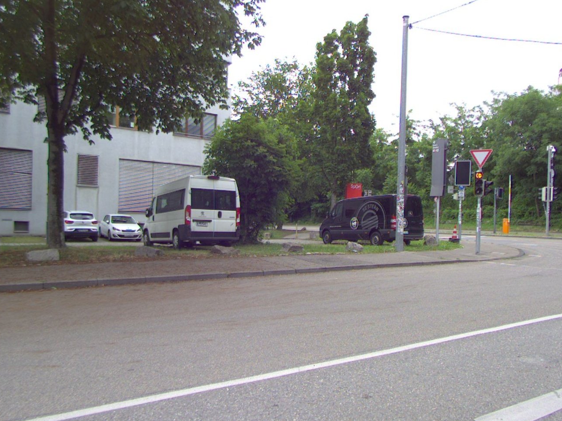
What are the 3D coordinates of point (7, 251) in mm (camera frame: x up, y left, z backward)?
(-1057, 7357, -11265)

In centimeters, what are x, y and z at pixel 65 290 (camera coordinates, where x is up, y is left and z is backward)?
(-144, 404, -786)

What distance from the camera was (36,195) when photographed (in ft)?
83.3

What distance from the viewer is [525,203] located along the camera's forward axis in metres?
42.6

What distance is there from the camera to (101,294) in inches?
299

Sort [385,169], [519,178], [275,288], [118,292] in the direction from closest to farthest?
[118,292], [275,288], [519,178], [385,169]

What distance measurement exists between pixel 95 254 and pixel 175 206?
11.5ft

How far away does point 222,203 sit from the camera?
573 inches

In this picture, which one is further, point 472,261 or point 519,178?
point 519,178

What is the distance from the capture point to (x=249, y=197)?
17.9 metres

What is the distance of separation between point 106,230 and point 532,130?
120ft

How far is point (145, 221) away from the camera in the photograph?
1716 cm

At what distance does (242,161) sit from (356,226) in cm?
680

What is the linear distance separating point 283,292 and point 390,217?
464 inches

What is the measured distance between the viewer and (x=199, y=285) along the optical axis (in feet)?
28.9

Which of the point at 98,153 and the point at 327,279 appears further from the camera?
the point at 98,153

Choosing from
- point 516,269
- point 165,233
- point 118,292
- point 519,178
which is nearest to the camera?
point 118,292

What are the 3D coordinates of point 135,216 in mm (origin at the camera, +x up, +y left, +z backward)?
(-384, 9805, -28616)

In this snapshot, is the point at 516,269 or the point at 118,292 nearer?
the point at 118,292

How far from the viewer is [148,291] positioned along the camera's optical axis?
8011 millimetres

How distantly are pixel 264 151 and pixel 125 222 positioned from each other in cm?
1119

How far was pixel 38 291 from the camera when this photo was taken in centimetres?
769

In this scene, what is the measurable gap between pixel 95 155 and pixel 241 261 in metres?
19.4
